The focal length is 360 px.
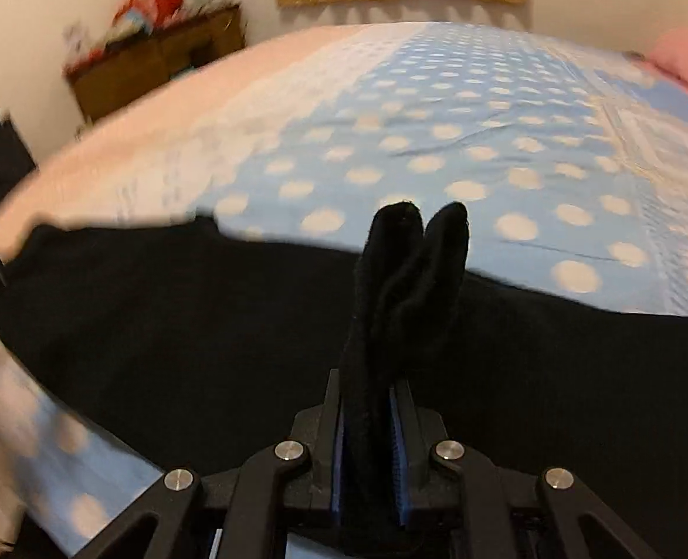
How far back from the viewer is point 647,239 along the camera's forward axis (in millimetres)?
207

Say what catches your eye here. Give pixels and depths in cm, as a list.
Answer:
- pants (154, 323): 20.1 cm

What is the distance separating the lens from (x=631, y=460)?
110mm

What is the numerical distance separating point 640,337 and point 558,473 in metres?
0.149

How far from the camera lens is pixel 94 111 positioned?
155.9cm

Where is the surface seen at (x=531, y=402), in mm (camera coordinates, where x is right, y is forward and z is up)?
(84, 139, -55)

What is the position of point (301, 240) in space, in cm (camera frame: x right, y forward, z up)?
(-2.8, 23.9, 2.6)

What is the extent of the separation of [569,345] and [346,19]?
7.801 ft

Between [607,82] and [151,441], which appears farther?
[607,82]

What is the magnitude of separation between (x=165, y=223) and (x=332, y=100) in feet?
0.956

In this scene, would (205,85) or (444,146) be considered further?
(205,85)

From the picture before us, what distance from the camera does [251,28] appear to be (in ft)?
6.714

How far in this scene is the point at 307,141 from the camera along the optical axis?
1.165 ft

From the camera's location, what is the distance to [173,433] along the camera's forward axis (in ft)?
0.512

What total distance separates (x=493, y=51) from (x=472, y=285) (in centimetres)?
77.3

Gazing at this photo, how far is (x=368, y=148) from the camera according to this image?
12.98 inches

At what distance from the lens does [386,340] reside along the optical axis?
119 mm

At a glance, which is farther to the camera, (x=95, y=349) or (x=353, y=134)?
(x=353, y=134)
